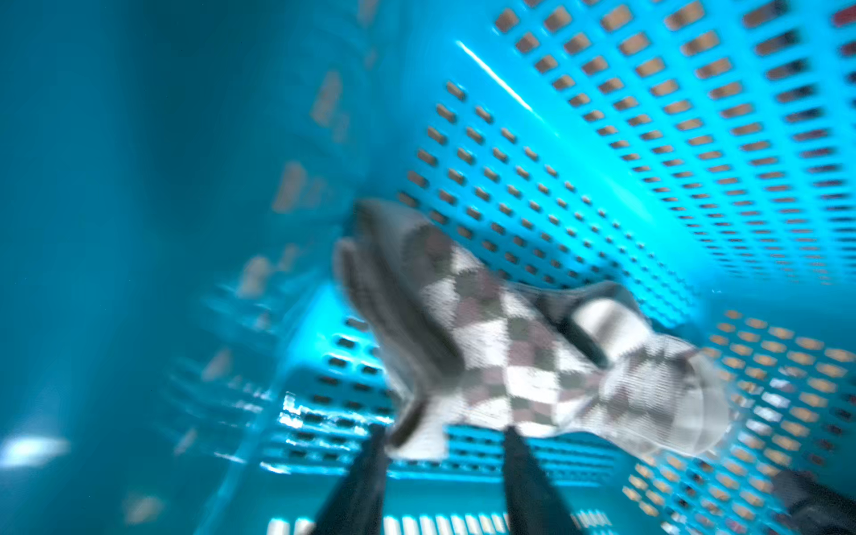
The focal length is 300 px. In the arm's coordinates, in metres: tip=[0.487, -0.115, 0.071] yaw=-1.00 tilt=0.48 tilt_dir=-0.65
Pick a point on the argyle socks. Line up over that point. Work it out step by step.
Argyle socks: pixel (508, 351)
Where the gripper would land: (396, 370)
Error right in the image ≈ 0.050 m
Error up in the image ≈ 0.001 m
Image right, in the arm's axes = (cos(yaw), sin(yaw)) = (cos(-1.00), sin(-1.00)) = (0.540, -0.841)
Image up, in the arm's axes = (-sin(yaw), cos(yaw)) = (0.841, 0.540)
Move = error right · image right + error up · image up = 0.050 · (0.540, -0.841) + 0.001 · (0.841, 0.540) = (0.028, -0.042) m
Target = tip + move = (0.487, -0.115) + (0.028, -0.042) = (0.515, -0.157) m
Length of the move = √(0.028² + (-0.042)²) = 0.050 m
Lined up before moving (within 0.02 m)? 0.050 ≥ 0.02, so no
